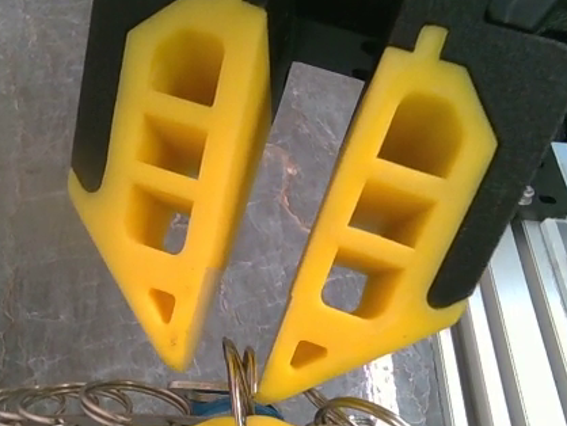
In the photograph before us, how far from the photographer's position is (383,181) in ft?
0.264

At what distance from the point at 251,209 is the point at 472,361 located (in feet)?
0.477

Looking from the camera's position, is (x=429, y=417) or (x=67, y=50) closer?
(x=429, y=417)

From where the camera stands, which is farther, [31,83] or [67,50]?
[67,50]

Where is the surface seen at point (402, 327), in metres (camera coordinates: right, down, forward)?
(0.019, 0.018, 0.085)

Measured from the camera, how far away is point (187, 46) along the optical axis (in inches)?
3.28

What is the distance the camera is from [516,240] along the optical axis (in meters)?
0.337

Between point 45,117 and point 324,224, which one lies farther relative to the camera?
point 45,117

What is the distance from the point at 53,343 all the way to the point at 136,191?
19.2cm

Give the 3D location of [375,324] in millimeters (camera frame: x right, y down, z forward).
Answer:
(14, 18, 85)

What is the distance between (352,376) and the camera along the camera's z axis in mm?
263

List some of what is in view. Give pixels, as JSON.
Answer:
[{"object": "keyring", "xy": [239, 384]}]

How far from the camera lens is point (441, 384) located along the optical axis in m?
0.270

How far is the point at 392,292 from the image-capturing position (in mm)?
85

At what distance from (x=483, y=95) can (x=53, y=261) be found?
24.7cm

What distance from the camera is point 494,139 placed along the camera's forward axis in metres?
0.079

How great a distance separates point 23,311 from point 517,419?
0.251 m

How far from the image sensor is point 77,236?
28.2 cm
